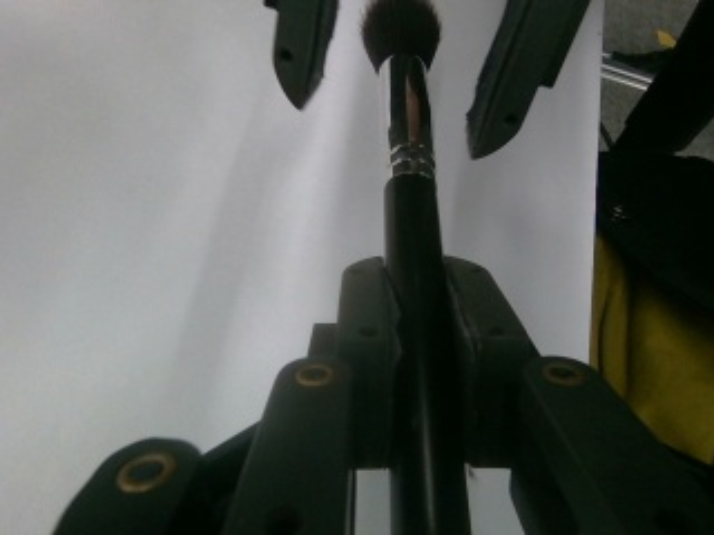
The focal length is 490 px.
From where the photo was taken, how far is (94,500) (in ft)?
0.18

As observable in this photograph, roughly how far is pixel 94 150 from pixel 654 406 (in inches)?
10.90

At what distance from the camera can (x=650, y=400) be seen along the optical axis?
0.786 ft

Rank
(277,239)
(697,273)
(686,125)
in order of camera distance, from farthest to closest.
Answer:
1. (686,125)
2. (697,273)
3. (277,239)

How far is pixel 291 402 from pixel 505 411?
3.2 cm

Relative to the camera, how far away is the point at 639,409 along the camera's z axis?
0.24m

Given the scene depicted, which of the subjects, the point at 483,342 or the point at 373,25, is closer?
the point at 483,342

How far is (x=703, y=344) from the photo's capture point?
0.815 ft

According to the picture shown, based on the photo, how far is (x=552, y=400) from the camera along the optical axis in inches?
2.38

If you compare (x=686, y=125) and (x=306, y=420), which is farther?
(x=686, y=125)

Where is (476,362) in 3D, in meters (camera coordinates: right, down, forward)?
(0.017, 0.014, 0.070)

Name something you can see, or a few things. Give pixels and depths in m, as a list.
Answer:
- black makeup brush (413,221): 0.090 m

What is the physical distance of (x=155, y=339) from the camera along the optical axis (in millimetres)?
162

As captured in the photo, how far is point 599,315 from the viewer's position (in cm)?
28.2

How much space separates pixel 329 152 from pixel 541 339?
0.11m

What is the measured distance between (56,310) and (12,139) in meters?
0.07

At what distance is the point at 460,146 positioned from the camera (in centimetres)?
21.2

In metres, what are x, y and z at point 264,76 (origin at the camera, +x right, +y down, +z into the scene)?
(-0.039, -0.081, 0.206)
